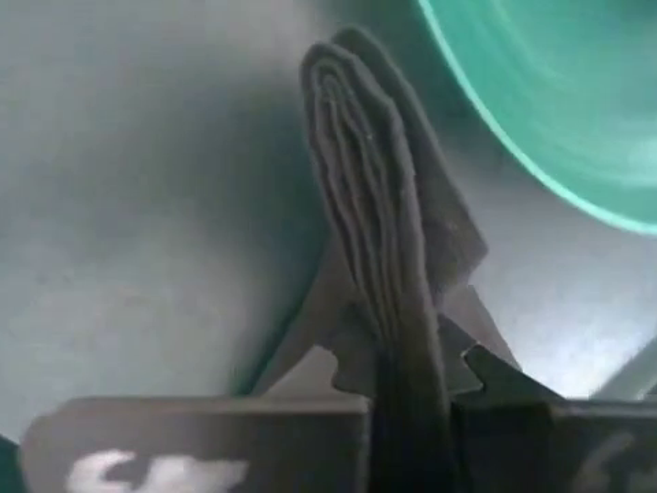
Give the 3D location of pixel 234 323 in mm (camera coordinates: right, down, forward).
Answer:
(-32, 26, 151)

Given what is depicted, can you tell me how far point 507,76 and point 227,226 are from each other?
0.341 feet

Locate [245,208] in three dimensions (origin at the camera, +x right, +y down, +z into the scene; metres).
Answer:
(-0.026, -0.012, 0.141)

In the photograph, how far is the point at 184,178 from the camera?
0.134 meters

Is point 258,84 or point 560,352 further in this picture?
point 560,352

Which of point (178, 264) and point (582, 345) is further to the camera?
point (582, 345)

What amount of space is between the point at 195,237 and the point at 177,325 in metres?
0.030

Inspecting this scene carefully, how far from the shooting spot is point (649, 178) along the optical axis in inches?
6.44

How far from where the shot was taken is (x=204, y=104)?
0.129 m

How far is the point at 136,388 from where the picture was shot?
148 millimetres

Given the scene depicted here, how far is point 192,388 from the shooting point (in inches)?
6.02

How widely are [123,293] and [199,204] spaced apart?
0.036m

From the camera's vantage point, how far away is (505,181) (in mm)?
164

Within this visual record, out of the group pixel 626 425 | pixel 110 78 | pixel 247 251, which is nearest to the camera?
pixel 626 425

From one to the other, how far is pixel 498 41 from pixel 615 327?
0.472ft

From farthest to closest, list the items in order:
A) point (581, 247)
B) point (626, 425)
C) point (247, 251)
point (581, 247)
point (247, 251)
point (626, 425)

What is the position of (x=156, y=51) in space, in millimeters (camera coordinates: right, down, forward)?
(-48, -54, 122)

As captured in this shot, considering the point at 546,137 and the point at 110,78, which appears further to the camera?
the point at 546,137

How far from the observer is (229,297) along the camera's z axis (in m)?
0.148

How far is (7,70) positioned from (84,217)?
0.136 ft

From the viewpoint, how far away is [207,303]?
147 mm

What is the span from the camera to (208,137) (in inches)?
5.21

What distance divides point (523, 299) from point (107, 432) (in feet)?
0.575
